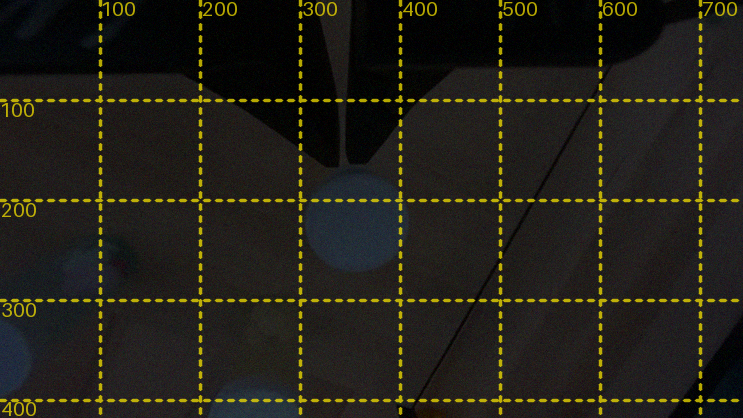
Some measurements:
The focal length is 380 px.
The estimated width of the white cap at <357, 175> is 2.7 cm.
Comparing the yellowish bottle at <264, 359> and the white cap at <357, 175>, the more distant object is the yellowish bottle.
